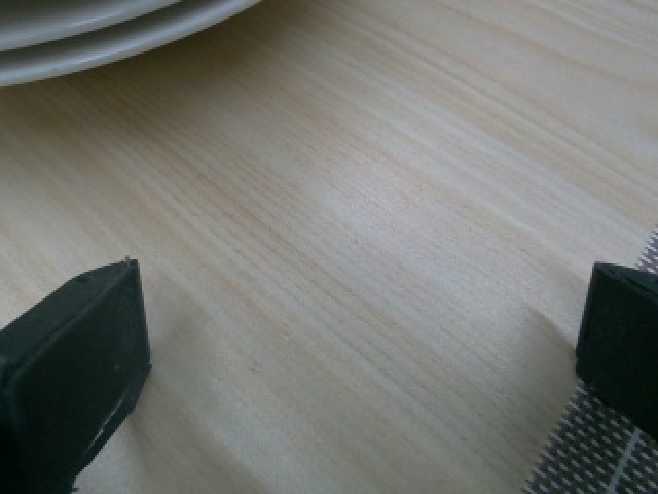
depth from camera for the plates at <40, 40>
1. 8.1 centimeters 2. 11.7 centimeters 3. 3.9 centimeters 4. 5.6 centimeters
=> 1
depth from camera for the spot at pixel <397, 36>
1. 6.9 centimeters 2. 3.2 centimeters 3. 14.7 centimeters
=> 3
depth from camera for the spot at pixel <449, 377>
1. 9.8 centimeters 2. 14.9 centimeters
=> 1
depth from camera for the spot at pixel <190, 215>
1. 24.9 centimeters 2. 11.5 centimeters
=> 2
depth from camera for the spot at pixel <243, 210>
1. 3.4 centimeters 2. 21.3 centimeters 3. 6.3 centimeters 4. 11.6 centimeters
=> 4
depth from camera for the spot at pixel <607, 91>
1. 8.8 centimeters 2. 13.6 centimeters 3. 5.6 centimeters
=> 2
